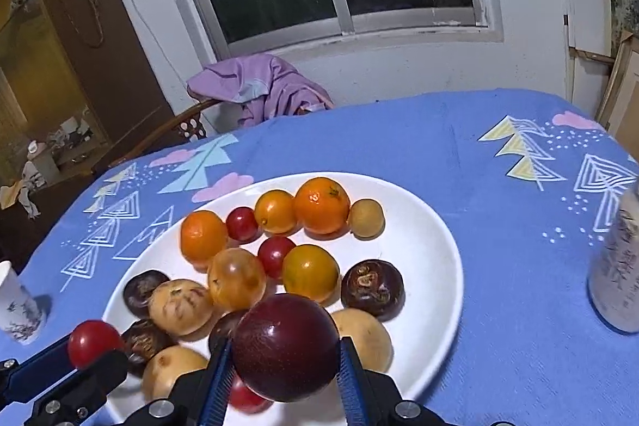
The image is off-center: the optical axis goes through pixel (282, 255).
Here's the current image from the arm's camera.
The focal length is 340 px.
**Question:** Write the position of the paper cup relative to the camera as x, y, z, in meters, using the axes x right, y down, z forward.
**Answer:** (-0.304, 0.040, 0.260)

